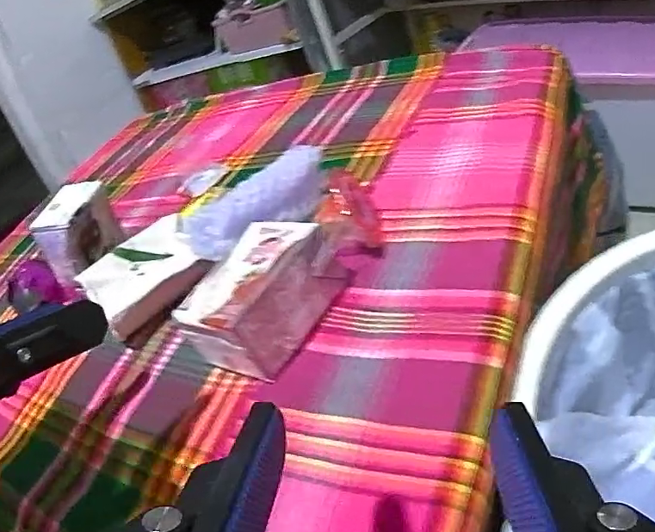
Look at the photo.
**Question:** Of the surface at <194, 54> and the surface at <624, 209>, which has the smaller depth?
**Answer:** The surface at <624, 209> is in front.

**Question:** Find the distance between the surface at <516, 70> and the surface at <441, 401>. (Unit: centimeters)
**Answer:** Around 33.5 cm, point to point.

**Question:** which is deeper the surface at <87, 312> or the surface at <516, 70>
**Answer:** The surface at <516, 70> is more distant.

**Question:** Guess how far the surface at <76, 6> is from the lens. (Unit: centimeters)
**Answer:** 130.6 cm, roughly.

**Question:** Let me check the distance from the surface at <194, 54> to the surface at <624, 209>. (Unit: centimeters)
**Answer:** Looks like 125.3 cm.

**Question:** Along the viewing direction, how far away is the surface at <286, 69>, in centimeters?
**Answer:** I'd say 129.1 cm.

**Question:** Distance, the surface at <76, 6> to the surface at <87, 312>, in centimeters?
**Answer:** I'd say 152.4 cm.

